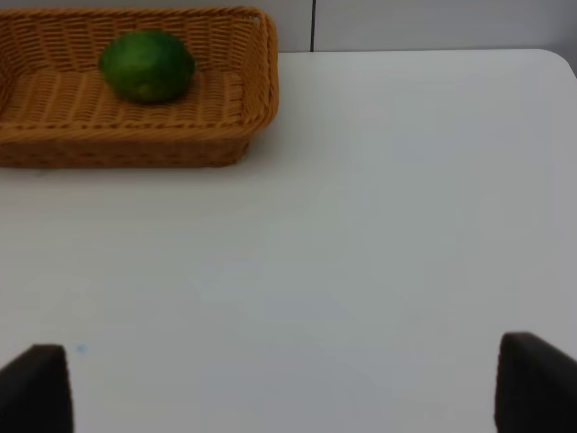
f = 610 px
Input: How wide must the gripper open to fit around the green fruit? I need it in cm. Just the number.
Output: 9.1
Input: The green fruit at pixel (147, 66) and the basket at pixel (29, 102): distance? I need it in cm. Just the number.
Output: 14.0
Input: Tell me the distance from the camera to the green fruit. I need it in cm. Just the number.
Output: 57.8
